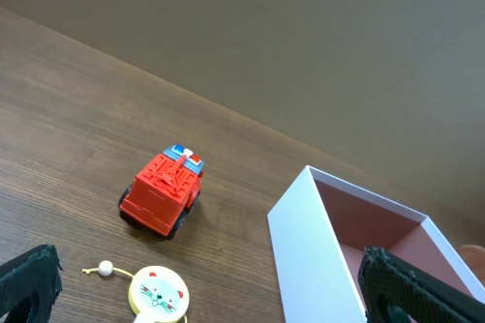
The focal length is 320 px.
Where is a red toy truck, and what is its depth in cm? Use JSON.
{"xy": [164, 192], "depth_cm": 26.7}
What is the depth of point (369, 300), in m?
0.09
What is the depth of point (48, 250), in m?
0.09
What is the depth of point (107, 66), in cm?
54.9
